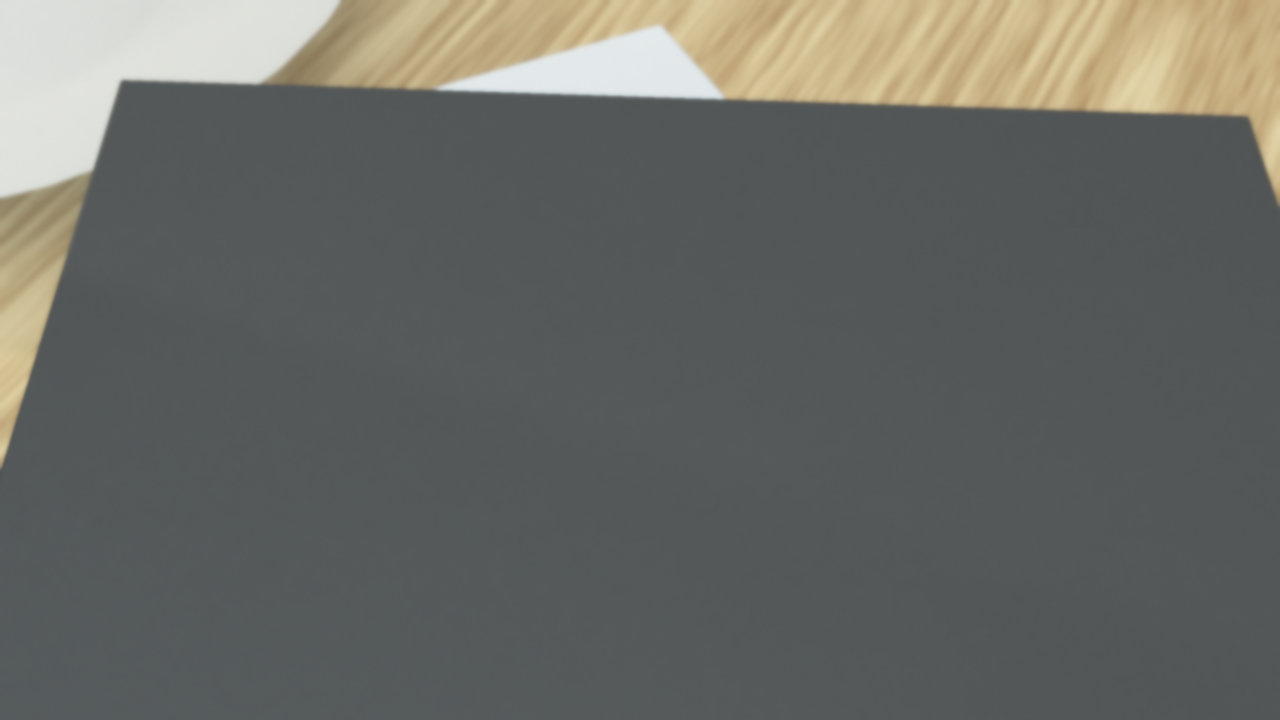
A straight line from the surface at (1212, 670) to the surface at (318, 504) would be 11 centimetres long.
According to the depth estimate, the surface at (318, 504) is 25 centimetres from the camera.
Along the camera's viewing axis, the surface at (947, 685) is 23 centimetres out.
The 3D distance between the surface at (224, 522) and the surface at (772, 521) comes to 7 centimetres.
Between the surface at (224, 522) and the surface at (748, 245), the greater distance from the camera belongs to the surface at (748, 245).
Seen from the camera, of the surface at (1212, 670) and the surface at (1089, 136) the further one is the surface at (1089, 136).
